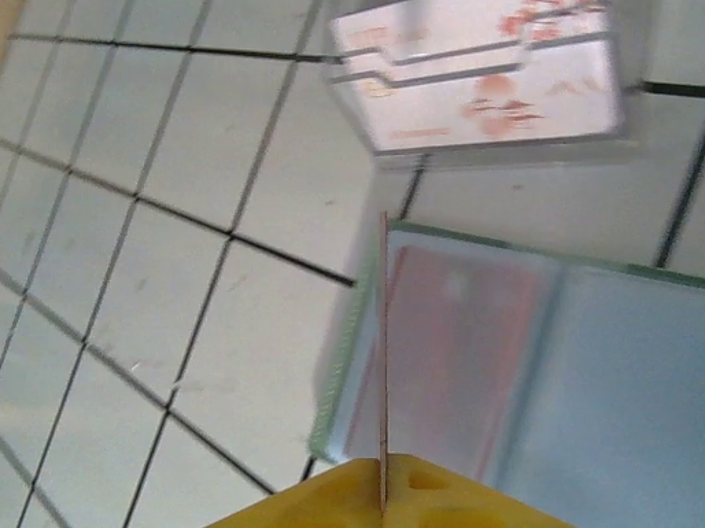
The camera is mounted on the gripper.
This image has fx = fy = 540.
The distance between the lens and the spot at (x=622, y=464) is 0.15 m.
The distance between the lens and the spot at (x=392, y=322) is 0.21 m.
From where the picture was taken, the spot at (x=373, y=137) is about 0.23 m away.
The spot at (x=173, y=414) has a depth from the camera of 0.29 m.
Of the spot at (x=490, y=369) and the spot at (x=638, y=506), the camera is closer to the spot at (x=638, y=506).
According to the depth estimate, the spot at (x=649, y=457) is 0.15 m from the camera.
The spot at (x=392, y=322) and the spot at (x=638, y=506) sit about 0.10 m from each other.
